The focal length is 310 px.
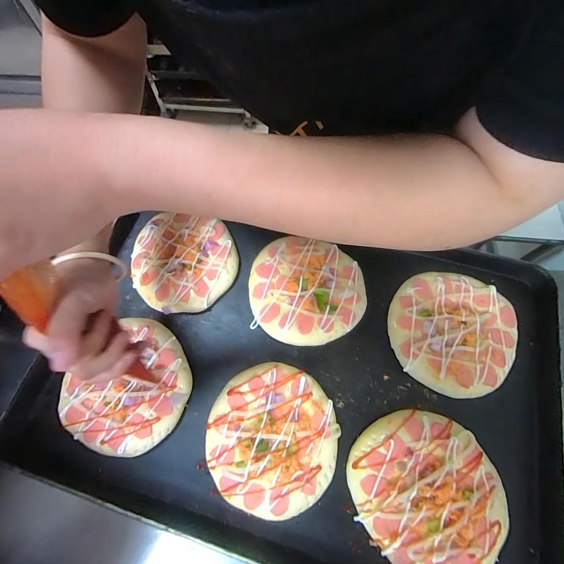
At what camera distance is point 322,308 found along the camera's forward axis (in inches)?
15.23

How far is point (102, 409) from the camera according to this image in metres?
0.34

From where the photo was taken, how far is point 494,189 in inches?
6.52

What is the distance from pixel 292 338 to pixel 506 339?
25.8 centimetres

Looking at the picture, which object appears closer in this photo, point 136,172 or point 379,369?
point 136,172

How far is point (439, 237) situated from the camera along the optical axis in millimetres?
185

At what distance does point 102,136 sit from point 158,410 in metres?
0.30

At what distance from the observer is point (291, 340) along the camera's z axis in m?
0.38

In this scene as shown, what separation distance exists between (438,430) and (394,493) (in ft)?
0.26

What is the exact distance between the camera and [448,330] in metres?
0.37

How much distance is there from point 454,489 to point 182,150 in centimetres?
38.7

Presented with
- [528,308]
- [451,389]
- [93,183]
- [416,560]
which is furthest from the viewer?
[528,308]

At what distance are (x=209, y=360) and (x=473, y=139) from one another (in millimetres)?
352

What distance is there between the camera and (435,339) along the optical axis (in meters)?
0.36

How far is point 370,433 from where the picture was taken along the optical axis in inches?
13.45

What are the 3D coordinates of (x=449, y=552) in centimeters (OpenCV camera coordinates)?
(16.0, 25.8, 29.1)

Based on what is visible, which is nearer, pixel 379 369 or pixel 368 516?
pixel 368 516

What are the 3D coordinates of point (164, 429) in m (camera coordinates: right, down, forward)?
(-0.134, 0.168, 0.348)

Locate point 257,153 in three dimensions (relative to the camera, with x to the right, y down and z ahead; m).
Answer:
(-0.013, -0.066, 0.156)

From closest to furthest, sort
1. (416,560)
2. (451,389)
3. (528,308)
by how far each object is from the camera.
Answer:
(416,560)
(451,389)
(528,308)

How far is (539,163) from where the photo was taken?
152 mm

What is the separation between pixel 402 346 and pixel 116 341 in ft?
1.02

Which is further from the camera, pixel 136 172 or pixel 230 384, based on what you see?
pixel 230 384
